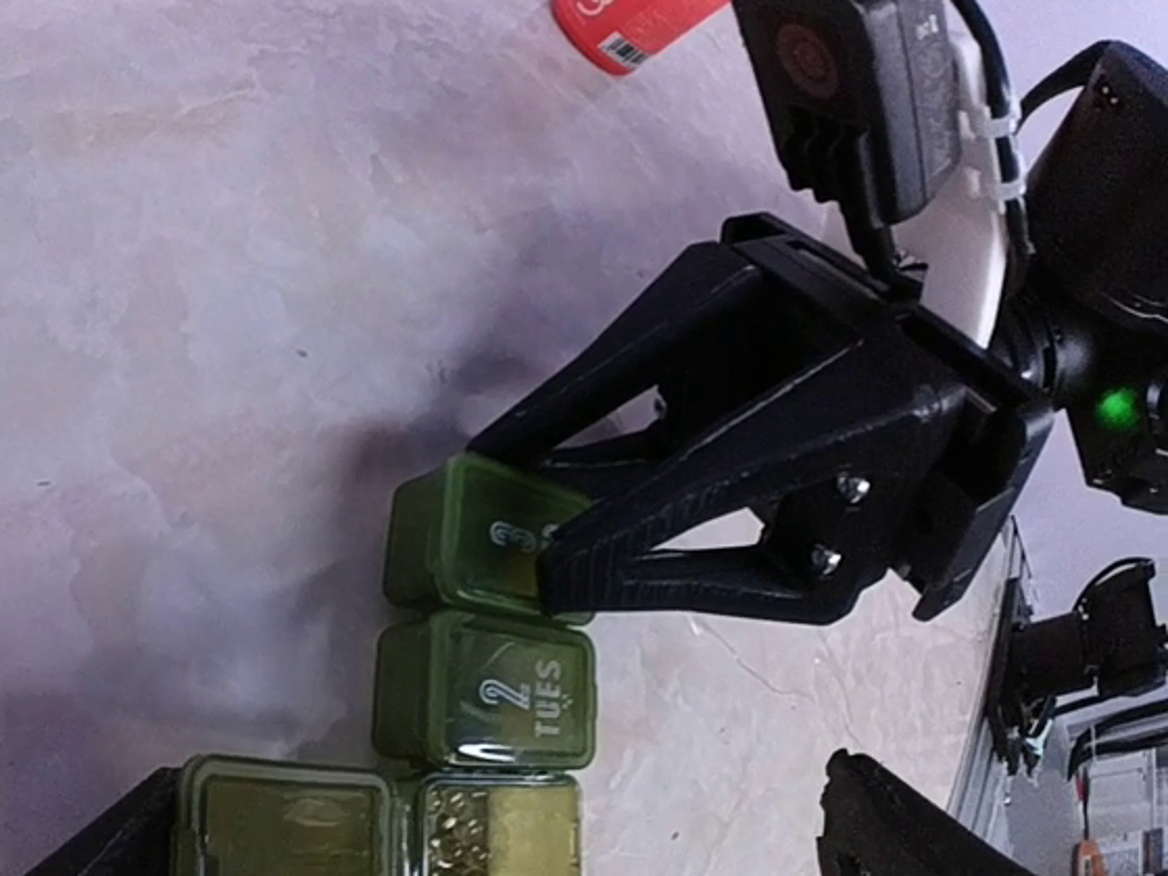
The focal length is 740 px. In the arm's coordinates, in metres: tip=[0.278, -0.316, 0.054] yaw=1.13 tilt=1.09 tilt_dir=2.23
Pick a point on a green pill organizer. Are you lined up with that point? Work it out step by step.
Green pill organizer: at (288, 854)
Going straight down, the gripper lands at: (423, 808)
Gap right in the image ≈ -0.024 m
Gap up in the image ≈ -0.007 m
Image right, in the arm's axes = (cos(yaw), sin(yaw)) = (cos(1.13), sin(1.13)) = (0.427, 0.904)
Image up, in the arm's axes = (-sin(yaw), cos(yaw)) = (-0.904, 0.427)
Move = gap right * image right + gap up * image up = -0.024 * (0.427, 0.904) + (-0.007) * (-0.904, 0.427) = (-0.004, -0.025) m
Target = tip + move = (0.278, -0.316) + (-0.004, -0.025) = (0.274, -0.341) m
Distance to move = sqrt((-0.004)^2 + (-0.025)^2) = 0.025 m
Lined up (within 0.02 m)? 0.025 >= 0.02, so no
